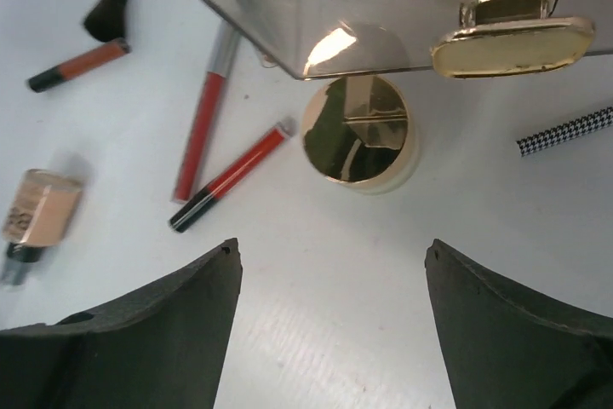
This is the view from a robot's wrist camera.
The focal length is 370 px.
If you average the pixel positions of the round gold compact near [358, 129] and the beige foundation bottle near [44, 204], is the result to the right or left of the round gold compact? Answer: left
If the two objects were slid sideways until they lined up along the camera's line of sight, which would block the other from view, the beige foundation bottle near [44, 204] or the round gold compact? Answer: the round gold compact
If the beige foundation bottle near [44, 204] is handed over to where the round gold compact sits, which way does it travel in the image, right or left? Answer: right
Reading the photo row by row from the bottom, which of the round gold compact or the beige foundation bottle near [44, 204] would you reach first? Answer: the beige foundation bottle
